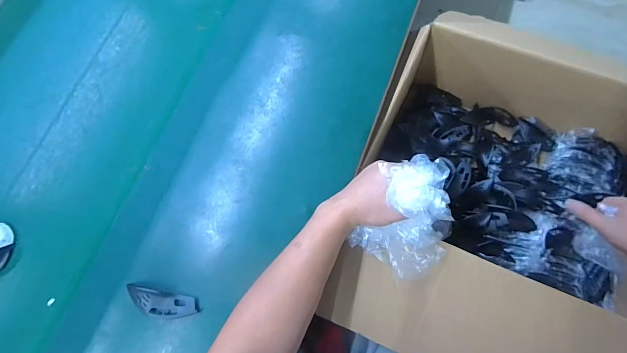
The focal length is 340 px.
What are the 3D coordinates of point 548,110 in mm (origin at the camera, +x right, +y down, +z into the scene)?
(474, -132, 663)

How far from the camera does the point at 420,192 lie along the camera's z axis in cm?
41.8

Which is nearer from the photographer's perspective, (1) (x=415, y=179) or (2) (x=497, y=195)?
(1) (x=415, y=179)

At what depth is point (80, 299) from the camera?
48.3cm

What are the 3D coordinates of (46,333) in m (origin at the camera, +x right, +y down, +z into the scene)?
(-0.361, 0.214, 0.480)

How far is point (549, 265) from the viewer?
1.999ft

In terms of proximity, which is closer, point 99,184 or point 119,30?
point 99,184

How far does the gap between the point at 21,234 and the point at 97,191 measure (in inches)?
4.75

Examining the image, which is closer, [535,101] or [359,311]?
[359,311]

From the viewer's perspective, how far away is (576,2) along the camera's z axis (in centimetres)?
128.7

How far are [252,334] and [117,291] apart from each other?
22.0cm

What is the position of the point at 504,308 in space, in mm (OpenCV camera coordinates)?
(271, 187, 465)

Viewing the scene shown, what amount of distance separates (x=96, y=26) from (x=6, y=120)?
0.714ft

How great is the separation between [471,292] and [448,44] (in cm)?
43.1

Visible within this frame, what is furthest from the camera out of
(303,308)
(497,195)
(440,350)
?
(497,195)

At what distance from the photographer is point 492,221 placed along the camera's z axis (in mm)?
639

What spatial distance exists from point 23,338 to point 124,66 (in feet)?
1.388

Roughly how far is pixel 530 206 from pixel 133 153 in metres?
0.710

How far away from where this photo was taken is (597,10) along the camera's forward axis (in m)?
1.270

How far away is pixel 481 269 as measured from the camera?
1.560ft

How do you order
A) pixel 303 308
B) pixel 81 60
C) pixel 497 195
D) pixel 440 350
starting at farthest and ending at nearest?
pixel 497 195, pixel 81 60, pixel 440 350, pixel 303 308

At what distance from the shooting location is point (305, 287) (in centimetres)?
42.0

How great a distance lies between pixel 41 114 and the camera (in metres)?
0.577
